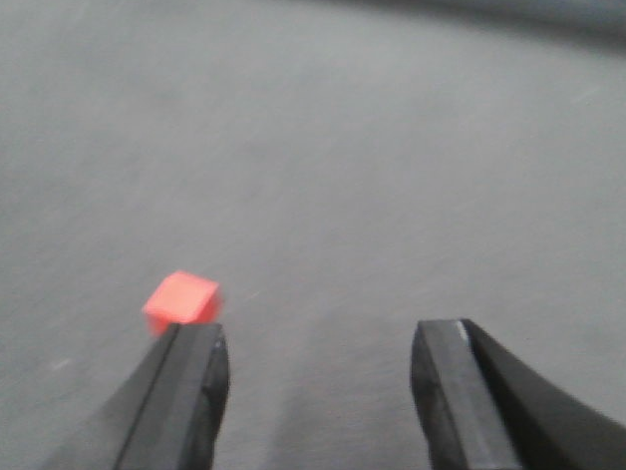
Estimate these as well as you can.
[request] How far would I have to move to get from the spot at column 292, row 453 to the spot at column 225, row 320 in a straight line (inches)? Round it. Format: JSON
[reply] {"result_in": 4}
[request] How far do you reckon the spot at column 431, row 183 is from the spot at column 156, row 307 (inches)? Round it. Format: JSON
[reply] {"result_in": 12}
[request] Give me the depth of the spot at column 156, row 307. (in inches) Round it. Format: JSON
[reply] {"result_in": 14}
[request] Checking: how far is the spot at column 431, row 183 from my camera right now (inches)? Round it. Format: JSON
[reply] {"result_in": 20}
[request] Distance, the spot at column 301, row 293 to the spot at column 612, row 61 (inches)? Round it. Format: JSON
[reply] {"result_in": 25}
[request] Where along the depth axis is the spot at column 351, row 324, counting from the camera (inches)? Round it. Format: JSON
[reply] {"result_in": 16}
